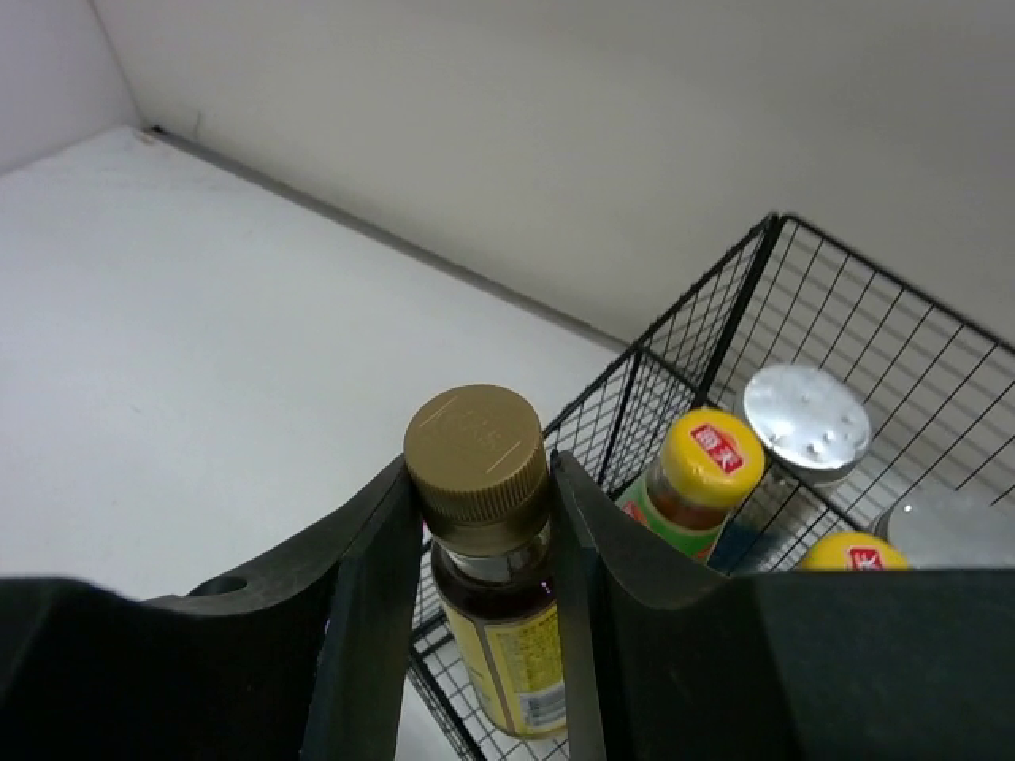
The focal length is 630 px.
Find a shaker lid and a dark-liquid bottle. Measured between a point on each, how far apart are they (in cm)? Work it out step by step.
Shaker lid: at (804, 416), depth ≈ 27.0 cm
Dark-liquid bottle: at (473, 439), depth ≈ 13.0 cm
Difference across the image ≈ 13.5 cm
Depth difference = 27.0 − 13.0 = 14.0 cm
Straight-line distance = √(difference across the image² + depth difference²) = √(13.5² + 14.0²) = 19.4 cm
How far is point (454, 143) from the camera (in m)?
0.538
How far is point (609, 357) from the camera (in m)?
0.543
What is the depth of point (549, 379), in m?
0.522
